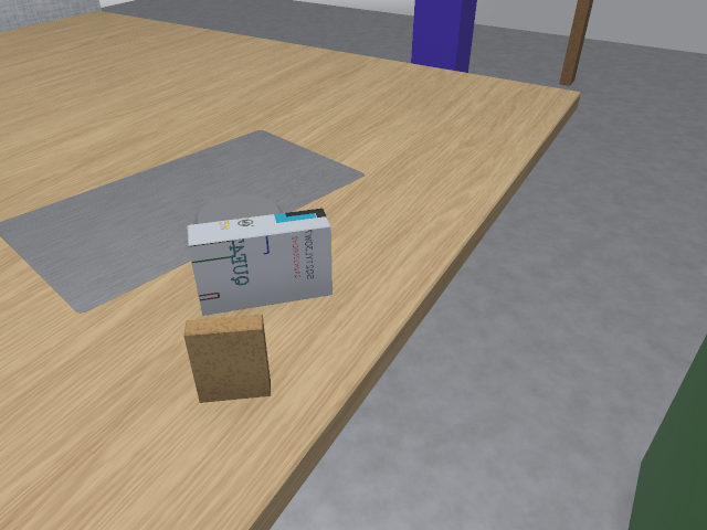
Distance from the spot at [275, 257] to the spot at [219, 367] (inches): 4.4
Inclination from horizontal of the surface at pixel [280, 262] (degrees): 90
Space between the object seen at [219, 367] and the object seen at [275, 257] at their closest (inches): 3.1
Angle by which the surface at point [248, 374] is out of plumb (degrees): 0
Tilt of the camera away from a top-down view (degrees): 54
